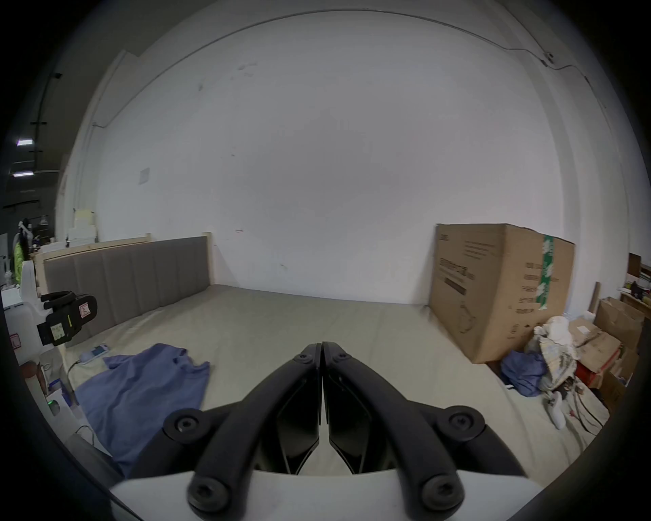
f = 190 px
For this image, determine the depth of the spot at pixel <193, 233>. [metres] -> around 1.284 m
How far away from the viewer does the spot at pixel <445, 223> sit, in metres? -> around 1.002 m
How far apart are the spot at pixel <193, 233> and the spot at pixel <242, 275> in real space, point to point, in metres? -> around 0.566 m
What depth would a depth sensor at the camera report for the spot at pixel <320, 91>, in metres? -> around 0.966 m
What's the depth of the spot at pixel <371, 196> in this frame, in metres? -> around 1.049 m
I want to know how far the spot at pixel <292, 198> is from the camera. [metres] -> around 1.124 m
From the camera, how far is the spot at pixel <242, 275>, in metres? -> around 1.267 m
